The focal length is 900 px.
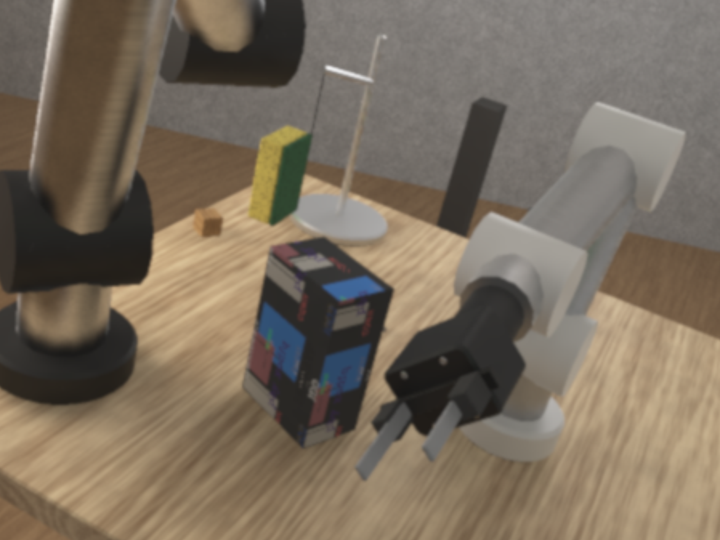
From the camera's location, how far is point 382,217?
1.284 metres

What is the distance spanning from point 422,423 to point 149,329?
399 millimetres

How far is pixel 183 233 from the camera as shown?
1138mm

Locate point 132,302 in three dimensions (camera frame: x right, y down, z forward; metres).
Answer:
(-0.247, 0.035, 0.972)

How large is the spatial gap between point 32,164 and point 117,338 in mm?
200

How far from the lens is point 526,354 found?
2.745 feet

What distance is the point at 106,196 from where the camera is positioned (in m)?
0.721

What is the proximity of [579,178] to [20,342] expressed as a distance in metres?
0.526

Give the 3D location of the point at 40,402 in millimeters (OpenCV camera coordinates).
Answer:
(-283, 118, 790)

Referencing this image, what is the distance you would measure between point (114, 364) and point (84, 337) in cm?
3.7

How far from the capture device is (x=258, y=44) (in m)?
0.825

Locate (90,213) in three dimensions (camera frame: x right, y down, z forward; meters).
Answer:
(-0.220, -0.046, 0.727)

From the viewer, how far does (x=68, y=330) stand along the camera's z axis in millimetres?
792

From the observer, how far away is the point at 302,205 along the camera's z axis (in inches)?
49.49

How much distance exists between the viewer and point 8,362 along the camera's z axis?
0.781m

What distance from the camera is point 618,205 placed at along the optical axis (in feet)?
2.696

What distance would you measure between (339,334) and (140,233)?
0.627 feet
